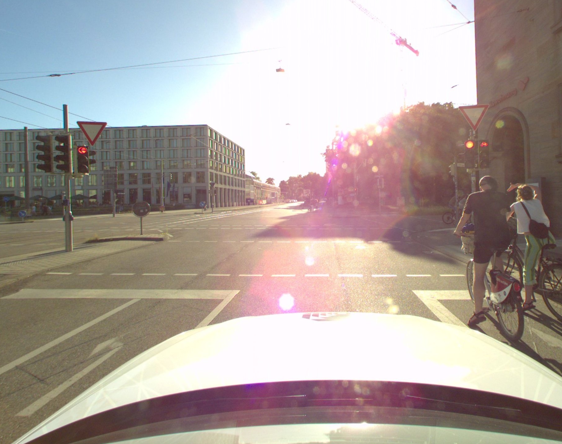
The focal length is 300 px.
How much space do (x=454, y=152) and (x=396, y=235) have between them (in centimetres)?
3399

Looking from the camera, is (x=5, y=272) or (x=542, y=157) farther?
(x=542, y=157)

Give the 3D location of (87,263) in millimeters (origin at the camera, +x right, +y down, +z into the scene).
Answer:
(-4772, 982, 8411)

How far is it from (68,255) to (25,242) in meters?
6.58

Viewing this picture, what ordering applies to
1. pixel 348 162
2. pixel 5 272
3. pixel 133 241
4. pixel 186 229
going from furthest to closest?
pixel 348 162, pixel 186 229, pixel 133 241, pixel 5 272

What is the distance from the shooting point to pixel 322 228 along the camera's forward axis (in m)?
16.6

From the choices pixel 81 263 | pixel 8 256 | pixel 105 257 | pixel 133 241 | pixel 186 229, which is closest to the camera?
pixel 81 263

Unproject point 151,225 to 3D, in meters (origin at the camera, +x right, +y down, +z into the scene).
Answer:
(-8.47, 0.17, 21.62)

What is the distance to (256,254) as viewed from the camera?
351 inches

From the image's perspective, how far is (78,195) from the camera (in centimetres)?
8745

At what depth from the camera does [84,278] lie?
22.5ft

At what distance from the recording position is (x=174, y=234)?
578 inches

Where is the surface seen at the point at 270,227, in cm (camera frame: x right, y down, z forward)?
(-47, 29, 1739)

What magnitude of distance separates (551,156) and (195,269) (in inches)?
443

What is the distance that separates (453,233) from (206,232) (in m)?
12.7

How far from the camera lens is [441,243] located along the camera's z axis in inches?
387

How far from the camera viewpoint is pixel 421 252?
8.42m

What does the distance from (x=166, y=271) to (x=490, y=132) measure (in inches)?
537

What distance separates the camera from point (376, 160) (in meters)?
41.2

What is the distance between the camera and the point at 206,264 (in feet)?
25.5

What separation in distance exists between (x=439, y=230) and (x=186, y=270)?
37.0ft

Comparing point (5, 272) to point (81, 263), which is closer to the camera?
point (5, 272)

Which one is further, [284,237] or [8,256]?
[284,237]
